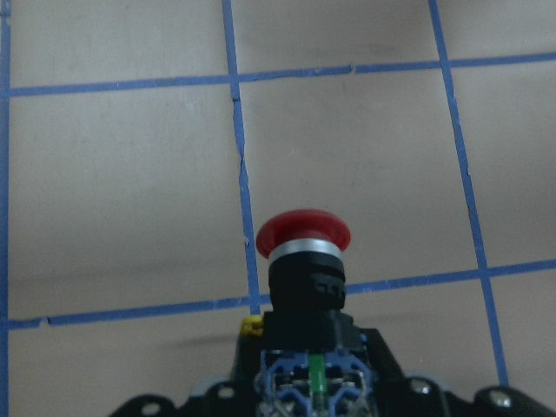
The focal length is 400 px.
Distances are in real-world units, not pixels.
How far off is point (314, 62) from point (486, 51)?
20.3cm

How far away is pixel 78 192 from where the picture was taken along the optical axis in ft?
1.341

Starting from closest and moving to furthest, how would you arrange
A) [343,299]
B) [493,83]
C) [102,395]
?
[343,299] → [102,395] → [493,83]

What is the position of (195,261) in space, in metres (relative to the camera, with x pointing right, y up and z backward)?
(-0.085, -0.053, -0.405)

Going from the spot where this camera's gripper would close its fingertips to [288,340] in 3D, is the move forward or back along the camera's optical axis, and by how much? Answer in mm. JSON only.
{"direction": "back", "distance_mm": 34}

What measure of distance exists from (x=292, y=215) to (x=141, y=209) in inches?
11.17

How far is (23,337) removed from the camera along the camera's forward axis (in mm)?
382

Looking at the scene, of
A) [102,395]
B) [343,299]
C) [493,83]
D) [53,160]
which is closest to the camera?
[343,299]

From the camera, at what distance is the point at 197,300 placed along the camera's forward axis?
39.9cm

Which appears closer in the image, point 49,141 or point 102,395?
point 102,395

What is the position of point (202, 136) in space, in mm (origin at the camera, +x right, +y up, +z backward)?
(-81, 76, -427)

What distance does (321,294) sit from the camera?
5.57 inches

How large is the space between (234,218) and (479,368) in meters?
0.290

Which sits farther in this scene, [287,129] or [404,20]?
[404,20]

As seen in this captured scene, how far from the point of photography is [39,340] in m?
0.383

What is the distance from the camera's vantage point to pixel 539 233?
43.5 centimetres

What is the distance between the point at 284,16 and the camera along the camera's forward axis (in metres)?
0.458

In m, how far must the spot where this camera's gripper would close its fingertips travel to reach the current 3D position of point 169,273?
0.270

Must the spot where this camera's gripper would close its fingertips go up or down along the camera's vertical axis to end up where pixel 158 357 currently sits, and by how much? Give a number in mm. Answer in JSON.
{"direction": "down", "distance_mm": 85}

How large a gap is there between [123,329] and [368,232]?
0.262 m

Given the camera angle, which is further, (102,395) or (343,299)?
(102,395)

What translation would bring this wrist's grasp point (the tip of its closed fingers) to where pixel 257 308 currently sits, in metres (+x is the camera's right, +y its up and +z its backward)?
(-0.034, -0.042, -0.241)

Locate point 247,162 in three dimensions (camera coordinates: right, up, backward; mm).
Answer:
(-34, 48, -426)

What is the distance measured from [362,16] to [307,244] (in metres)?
0.398

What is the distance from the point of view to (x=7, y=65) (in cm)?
42.6

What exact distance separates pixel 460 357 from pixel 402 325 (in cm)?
6.6

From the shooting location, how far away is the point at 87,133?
0.420m
